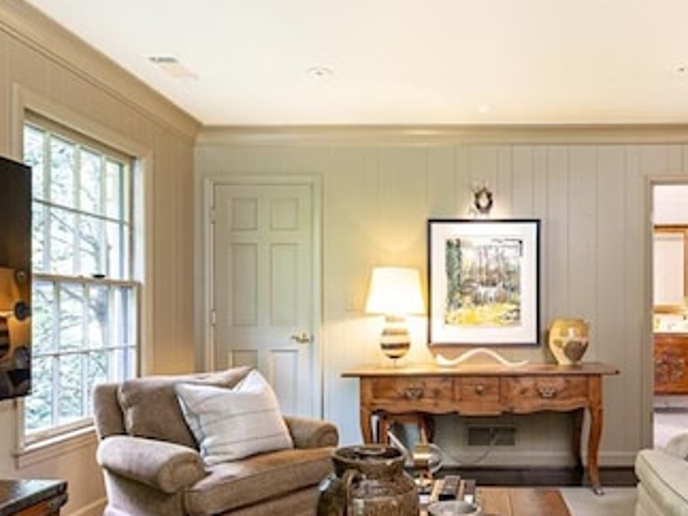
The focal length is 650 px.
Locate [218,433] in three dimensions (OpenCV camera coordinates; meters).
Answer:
(-0.52, 0.77, 2.92)

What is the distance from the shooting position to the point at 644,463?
2647mm

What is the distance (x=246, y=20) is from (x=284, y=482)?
202 centimetres

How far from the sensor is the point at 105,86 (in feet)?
12.6

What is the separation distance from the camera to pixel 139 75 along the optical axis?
3.98 m

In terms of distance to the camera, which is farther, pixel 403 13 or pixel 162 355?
pixel 162 355

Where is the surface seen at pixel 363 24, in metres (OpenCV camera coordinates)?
(0.11, -1.04, 3.02)

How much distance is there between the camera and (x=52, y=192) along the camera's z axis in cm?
355

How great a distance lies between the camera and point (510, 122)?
4.42 m

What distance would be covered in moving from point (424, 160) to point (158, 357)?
86.9 inches

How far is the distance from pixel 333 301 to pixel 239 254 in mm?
759

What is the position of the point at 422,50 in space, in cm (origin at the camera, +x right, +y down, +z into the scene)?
(41, -102, 326)

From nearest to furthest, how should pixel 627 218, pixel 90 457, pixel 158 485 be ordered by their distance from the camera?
1. pixel 158 485
2. pixel 90 457
3. pixel 627 218

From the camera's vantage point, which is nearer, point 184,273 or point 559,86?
point 559,86

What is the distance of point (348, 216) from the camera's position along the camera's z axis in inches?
187

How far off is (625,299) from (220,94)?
2.98 m

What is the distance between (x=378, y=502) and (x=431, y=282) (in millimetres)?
3331

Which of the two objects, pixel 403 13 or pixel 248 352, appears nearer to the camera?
pixel 403 13

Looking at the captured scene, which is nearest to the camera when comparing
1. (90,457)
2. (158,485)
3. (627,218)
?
(158,485)

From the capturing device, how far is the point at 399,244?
15.3 feet

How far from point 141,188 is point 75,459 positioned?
5.34 feet

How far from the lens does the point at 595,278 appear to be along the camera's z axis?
437cm

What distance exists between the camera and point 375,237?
15.4ft
